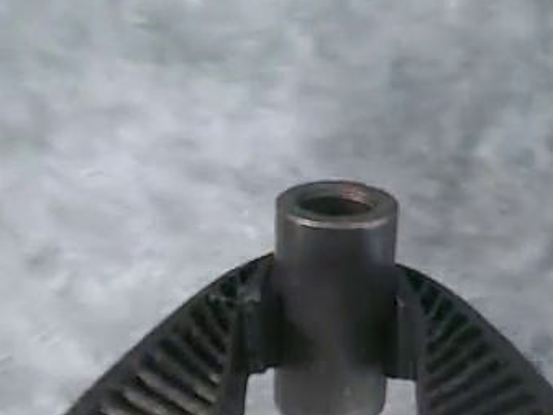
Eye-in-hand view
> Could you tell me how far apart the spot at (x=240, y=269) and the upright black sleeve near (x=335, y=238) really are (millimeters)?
Around 20 mm.
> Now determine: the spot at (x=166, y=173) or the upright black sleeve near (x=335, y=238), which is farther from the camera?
The spot at (x=166, y=173).
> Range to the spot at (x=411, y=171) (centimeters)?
Around 14.5 cm.
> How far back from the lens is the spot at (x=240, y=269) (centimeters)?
Around 12.5 cm.
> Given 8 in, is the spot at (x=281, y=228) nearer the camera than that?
Yes.
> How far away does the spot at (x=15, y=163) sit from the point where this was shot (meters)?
Around 0.153 m.
